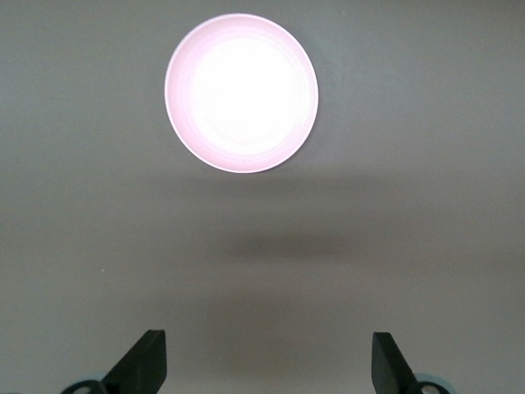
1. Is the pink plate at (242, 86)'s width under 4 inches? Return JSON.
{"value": false}
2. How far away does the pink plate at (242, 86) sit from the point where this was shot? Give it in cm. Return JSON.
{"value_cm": 46.3}
